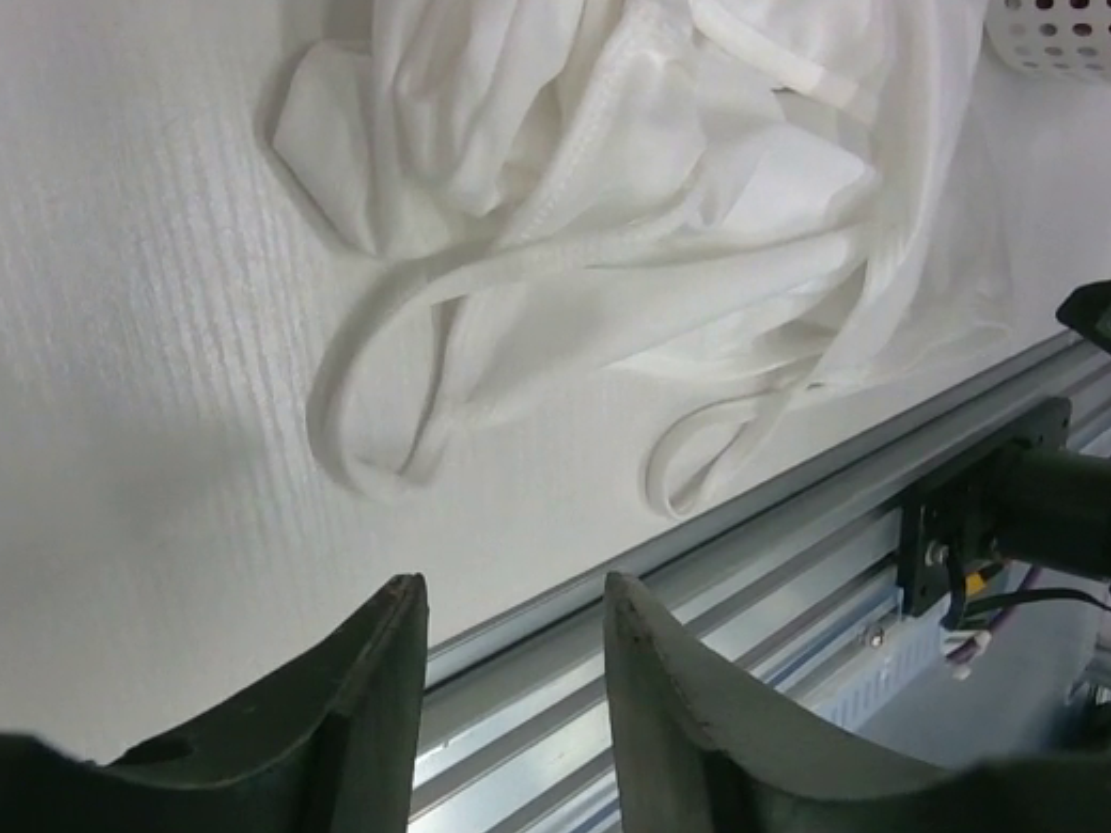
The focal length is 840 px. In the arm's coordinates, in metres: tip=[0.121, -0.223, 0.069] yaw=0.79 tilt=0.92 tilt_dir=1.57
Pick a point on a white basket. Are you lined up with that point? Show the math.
White basket: at (1097, 24)
Going straight down, the gripper lands at: (341, 517)
Offset right in the picture ≈ 0.286 m
Offset up in the picture ≈ 0.134 m
Picture right, in the arm's axes = (cos(yaw), sin(yaw)) = (cos(0.79), sin(0.79)) = (0.704, 0.710)
Picture up, in the arm's axes = (-sin(yaw), cos(yaw)) = (-0.710, 0.704)
Move = offset right * picture right + offset up * picture up = 0.286 * (0.704, 0.710) + 0.134 * (-0.710, 0.704) = (0.106, 0.297) m
Goal = tip + move = (0.121, -0.223) + (0.106, 0.297) = (0.227, 0.074) m
Length of the move = sqrt(0.106^2 + 0.297^2) = 0.315 m
Lined up (within 0.02 m)? 0.315 >= 0.02, so no
